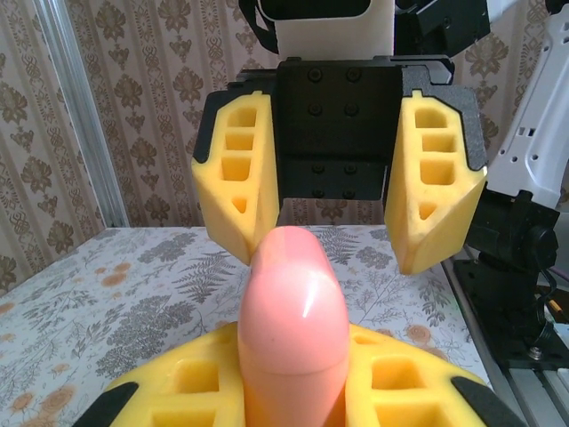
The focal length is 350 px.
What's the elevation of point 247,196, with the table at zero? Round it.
approximately 0.26 m

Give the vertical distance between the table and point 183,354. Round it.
approximately 0.24 m

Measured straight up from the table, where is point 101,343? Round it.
approximately 0.00 m

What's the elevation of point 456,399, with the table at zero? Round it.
approximately 0.24 m

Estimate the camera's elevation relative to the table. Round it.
approximately 0.29 m

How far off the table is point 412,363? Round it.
approximately 0.24 m

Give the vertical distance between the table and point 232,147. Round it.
approximately 0.27 m

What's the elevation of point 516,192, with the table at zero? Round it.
approximately 0.16 m

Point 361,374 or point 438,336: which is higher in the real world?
point 361,374

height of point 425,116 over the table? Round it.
approximately 0.27 m

